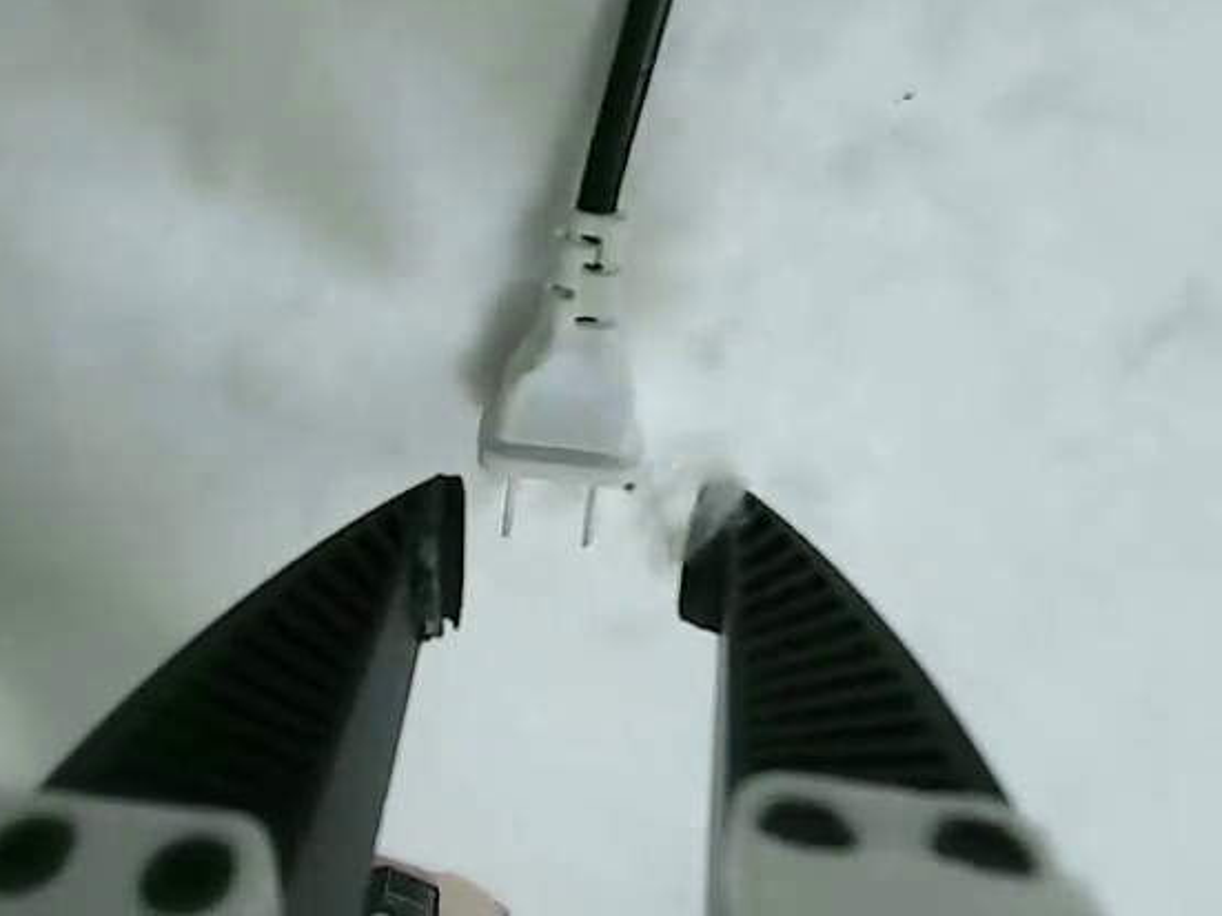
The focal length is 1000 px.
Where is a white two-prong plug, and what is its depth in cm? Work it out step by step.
Pixel: (559, 422)
Opposite edges: (502, 379), (630, 379)
Size in the image = 630 − 502 = 128 px
Actual size ≈ 1.9 cm
Distance from the camera = focal length × actual size ÷ size in the image = 1000 × 1.9 ÷ 128 = 14.8 cm
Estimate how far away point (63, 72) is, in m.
0.132
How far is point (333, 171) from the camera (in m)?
0.137
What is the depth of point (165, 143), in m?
0.136
